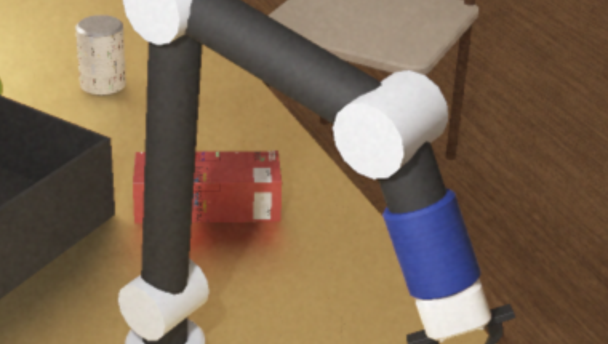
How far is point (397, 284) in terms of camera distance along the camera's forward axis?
1394 millimetres

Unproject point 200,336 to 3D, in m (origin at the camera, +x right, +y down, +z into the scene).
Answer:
(-0.115, 0.182, 1.245)

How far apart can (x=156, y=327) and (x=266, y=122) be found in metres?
0.59

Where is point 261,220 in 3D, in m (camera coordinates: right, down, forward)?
(-0.057, 0.064, 1.489)

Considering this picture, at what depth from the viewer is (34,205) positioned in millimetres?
1335

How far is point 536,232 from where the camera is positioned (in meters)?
2.80

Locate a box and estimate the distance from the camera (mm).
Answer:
[228,186], 1456 mm

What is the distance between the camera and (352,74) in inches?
36.45

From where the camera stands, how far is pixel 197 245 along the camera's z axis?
4.732 feet

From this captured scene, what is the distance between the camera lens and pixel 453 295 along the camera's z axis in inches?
36.79

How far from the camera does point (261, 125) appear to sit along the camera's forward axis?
1.70 m

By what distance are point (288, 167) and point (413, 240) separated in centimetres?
69.5

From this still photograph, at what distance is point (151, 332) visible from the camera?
3.898ft

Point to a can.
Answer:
(101, 55)
